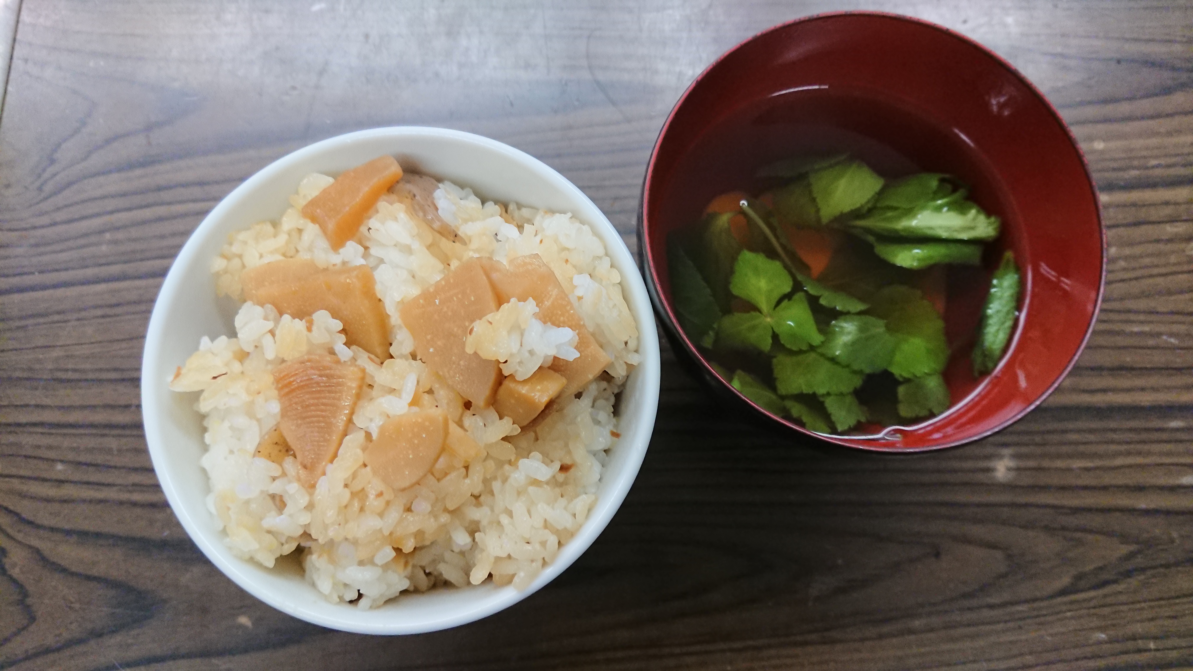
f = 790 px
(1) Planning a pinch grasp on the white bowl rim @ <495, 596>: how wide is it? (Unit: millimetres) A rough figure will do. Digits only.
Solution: 114
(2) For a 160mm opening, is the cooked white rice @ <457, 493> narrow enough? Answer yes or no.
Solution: Yes.
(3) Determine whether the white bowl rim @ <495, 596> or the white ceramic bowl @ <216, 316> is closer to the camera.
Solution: white bowl rim
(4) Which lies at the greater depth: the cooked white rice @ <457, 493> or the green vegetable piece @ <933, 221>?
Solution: green vegetable piece
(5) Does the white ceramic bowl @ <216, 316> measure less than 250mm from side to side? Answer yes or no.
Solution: Yes.
